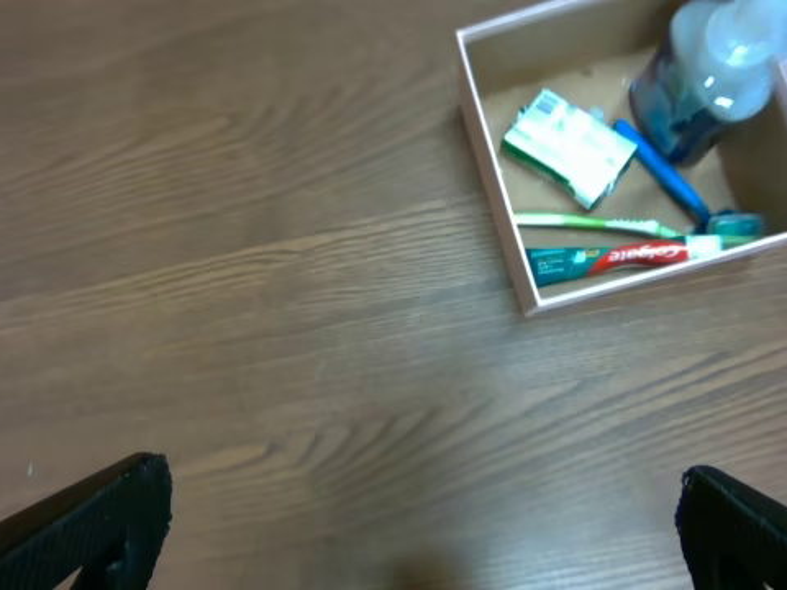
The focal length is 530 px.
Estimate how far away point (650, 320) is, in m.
0.414
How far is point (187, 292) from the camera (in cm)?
45.4
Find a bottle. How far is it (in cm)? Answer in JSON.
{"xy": [702, 89], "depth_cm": 33.0}
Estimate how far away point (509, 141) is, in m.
0.410
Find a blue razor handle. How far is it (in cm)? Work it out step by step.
Pixel: (673, 182)
Edges: (622, 120), (706, 223)
Apparent size = √((706 − 622)² + (223 − 120)²) = 133 px
True size ≈ 10.3 cm
Distance from the camera = focal length × true size / apparent size = 530 × 10.3 / 133 = 41.0 cm
